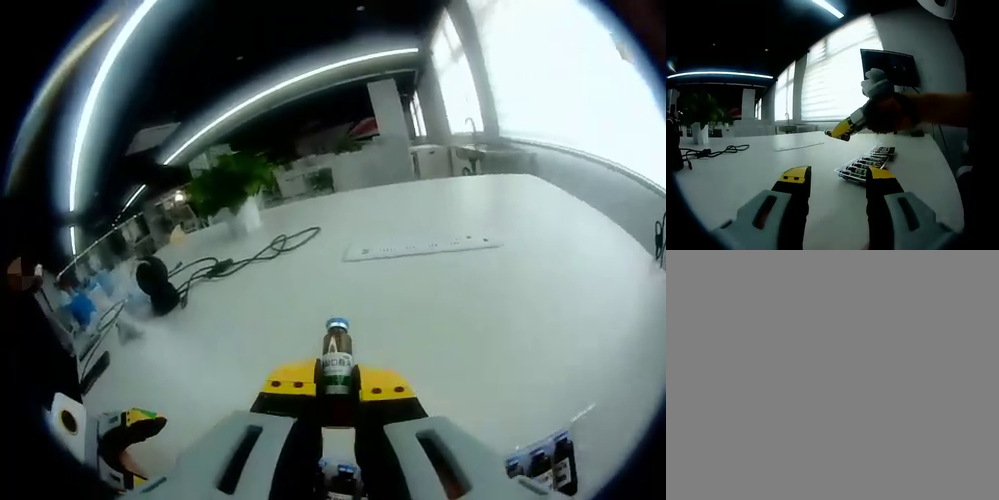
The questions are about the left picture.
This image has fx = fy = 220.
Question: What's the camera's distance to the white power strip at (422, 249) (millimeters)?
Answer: 374mm

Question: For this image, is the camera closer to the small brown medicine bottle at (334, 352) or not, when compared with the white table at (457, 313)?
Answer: yes

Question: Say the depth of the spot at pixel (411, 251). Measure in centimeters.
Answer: 37.6cm

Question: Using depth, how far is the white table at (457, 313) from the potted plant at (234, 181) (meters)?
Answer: 0.716m

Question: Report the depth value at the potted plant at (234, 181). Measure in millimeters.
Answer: 636mm

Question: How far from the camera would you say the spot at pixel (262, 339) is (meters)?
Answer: 0.272m

